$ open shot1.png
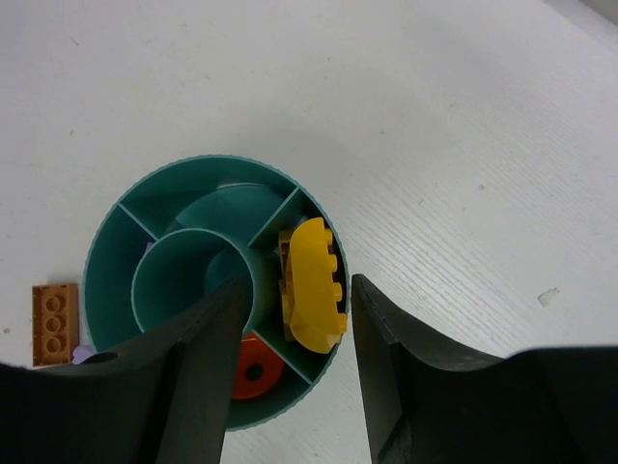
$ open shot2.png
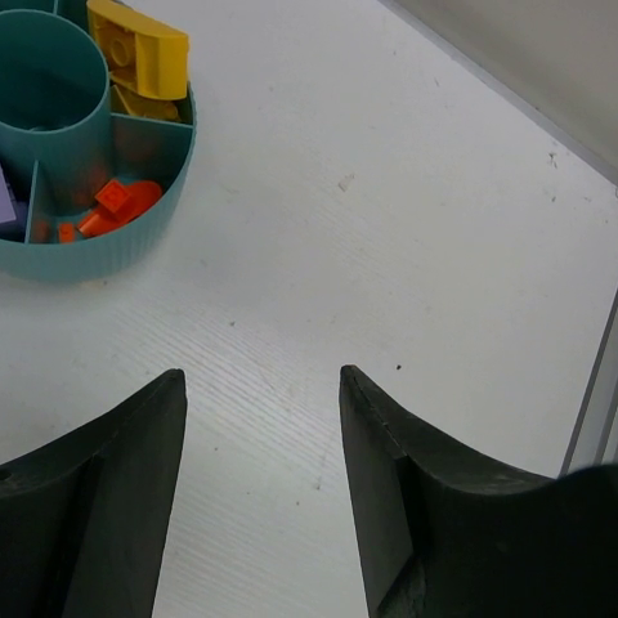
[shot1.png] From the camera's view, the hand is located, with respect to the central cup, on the right.
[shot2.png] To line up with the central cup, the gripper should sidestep left.
